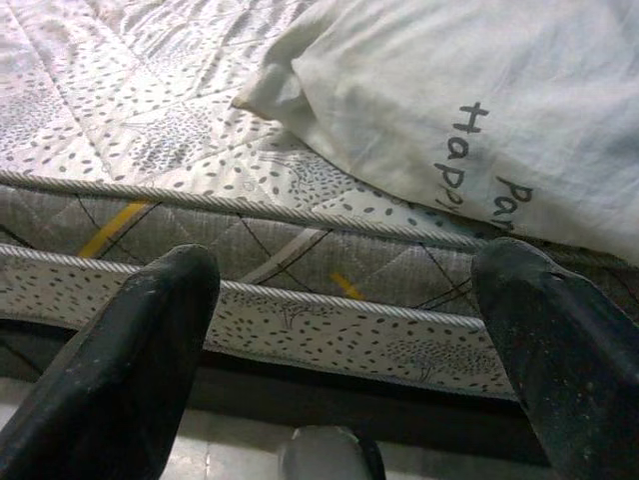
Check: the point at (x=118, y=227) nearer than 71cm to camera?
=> yes
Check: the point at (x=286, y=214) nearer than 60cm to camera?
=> yes
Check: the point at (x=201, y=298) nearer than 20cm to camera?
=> yes
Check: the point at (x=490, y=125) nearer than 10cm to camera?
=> no
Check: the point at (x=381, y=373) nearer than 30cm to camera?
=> no
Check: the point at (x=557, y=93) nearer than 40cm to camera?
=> yes
